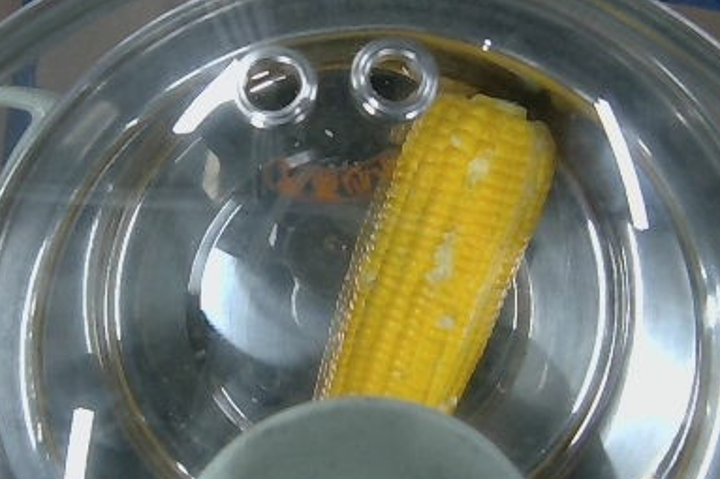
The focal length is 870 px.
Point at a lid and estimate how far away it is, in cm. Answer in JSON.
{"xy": [681, 382], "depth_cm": 25.4}
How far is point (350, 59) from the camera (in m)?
0.24
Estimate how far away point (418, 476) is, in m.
0.16
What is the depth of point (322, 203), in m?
0.28
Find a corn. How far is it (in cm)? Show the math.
Pixel: (442, 241)
Edges: (365, 228), (508, 288)
Size in the image = √((508 − 365)² + (288 − 228)²) = 155 px
True size ≈ 5.1 cm
Depth = focal length × true size ÷ size in the image = 870 × 5.1 ÷ 155 = 28.6 cm
